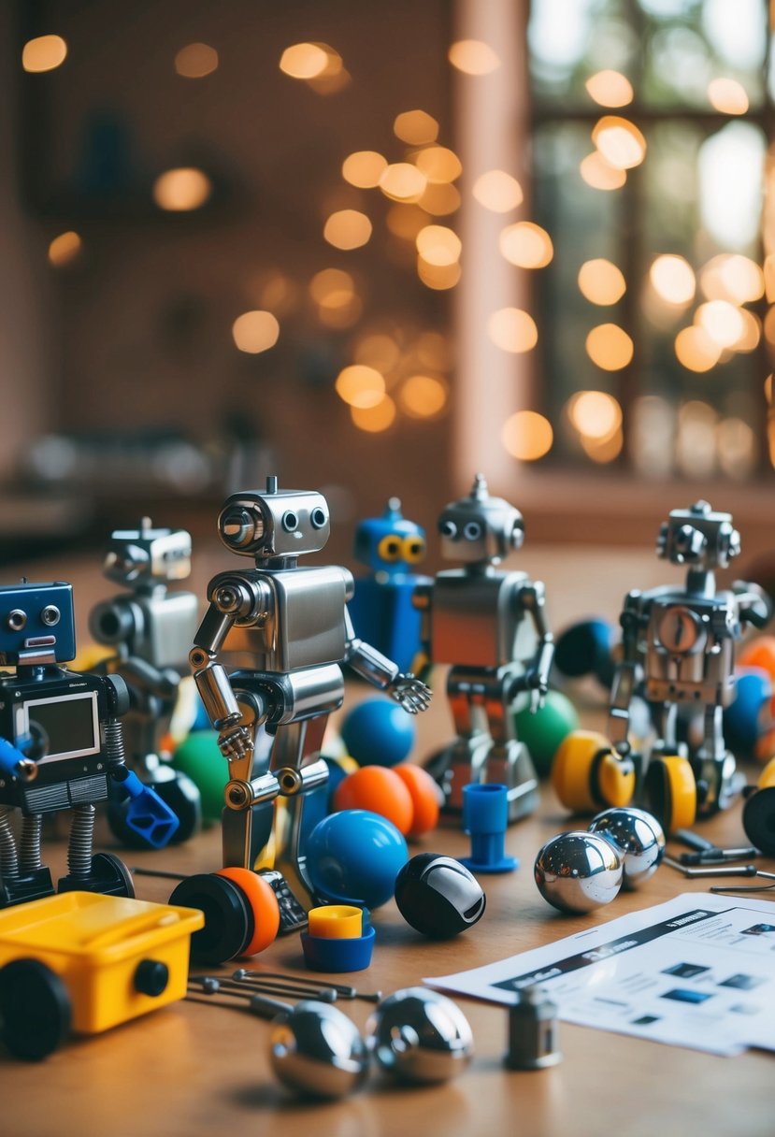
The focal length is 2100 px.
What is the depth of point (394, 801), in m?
0.847
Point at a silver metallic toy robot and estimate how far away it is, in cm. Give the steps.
Pixel: (279, 664)
Edges: (285, 490), (302, 885)
Apparent span = sqrt((302 - 285)^2 + (885 - 490)^2) = 395 px
Actual span: about 14.8 cm
Depth = focal length * actual span / apparent span = 2100 * 14.8 / 395 = 78.7 cm
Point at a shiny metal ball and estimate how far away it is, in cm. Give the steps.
Pixel: (421, 1036)
Edges: (372, 1015), (469, 1057)
Apparent span = sqrt((469 - 372)^2 + (1057 - 1015)^2) = 106 px
Actual span: about 3.2 cm
Depth = focal length * actual span / apparent span = 2100 * 3.2 / 106 = 63.4 cm
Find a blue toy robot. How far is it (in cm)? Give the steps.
Pixel: (389, 584)
Edges: (389, 500), (402, 669)
Apparent span = sqrt((402 - 389)^2 + (669 - 500)^2) = 169 px
Actual span: about 8.1 cm
Depth = focal length * actual span / apparent span = 2100 * 8.1 / 169 = 100.7 cm
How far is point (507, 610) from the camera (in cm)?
90.1
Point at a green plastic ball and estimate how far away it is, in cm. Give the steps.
Pixel: (546, 729)
Edges: (537, 772), (560, 691)
Apparent span = sqrt((560 - 537)^2 + (772 - 691)^2) = 84 px
Actual span: about 3.9 cm
Depth = focal length * actual span / apparent span = 2100 * 3.9 / 84 = 97.5 cm
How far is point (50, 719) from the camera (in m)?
0.739
